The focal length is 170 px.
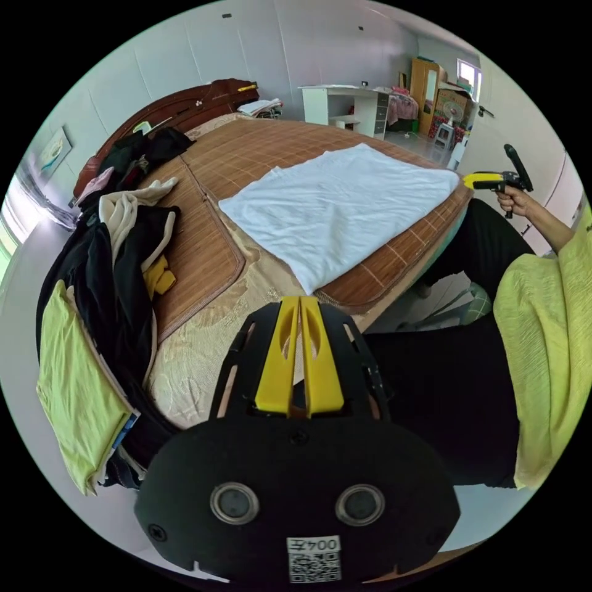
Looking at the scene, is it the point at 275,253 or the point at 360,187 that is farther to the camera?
the point at 360,187

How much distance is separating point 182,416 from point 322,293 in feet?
1.144

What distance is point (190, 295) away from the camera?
36.1 centimetres

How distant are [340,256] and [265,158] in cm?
69.6

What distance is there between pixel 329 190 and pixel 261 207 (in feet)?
0.679

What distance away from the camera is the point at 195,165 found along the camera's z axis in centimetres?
76.8

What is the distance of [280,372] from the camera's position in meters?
0.071

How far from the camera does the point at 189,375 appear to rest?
0.248 metres

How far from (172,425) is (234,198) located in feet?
2.025

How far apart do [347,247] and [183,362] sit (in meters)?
0.370

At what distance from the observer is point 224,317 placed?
11.34 inches

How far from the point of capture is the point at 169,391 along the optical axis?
0.242m

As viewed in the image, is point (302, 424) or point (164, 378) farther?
point (164, 378)

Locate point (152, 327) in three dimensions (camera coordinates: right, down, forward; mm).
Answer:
(-344, 61, 320)

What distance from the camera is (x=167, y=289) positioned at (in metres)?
0.376

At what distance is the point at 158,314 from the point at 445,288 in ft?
5.349

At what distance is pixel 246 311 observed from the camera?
279 mm

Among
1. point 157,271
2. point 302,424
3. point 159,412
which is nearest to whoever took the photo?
point 302,424

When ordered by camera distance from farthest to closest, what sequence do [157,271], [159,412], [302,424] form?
[157,271] → [159,412] → [302,424]

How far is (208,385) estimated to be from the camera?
0.247m

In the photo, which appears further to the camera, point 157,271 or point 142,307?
point 157,271

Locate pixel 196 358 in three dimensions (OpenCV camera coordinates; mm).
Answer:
(-173, 97, 257)

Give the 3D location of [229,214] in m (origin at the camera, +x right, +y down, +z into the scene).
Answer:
(-0.202, -0.255, 0.452)
